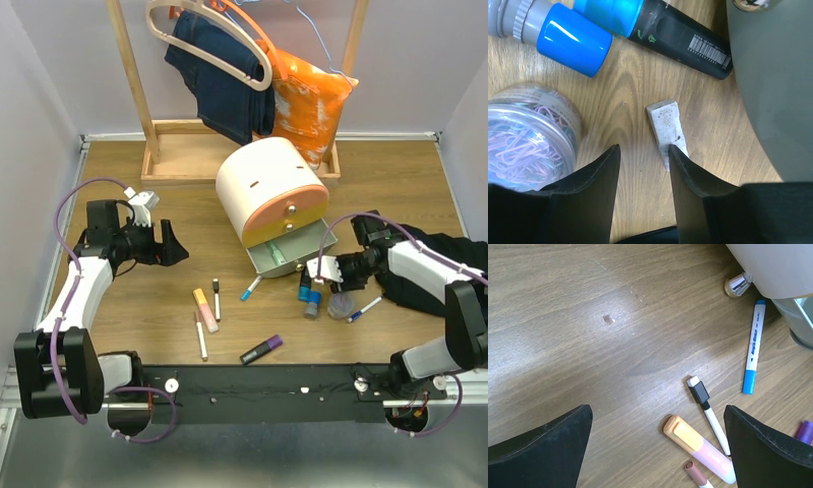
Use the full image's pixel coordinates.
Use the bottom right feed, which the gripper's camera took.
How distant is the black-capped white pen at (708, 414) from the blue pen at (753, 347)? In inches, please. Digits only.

4.2

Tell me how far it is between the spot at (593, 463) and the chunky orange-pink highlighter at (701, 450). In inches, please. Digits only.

4.5

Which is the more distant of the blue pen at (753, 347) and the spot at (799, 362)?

spot at (799, 362)

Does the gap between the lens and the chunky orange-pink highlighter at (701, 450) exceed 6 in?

Yes.

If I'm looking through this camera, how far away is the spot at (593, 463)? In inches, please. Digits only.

9.3

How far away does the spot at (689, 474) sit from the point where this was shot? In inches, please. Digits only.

10.9

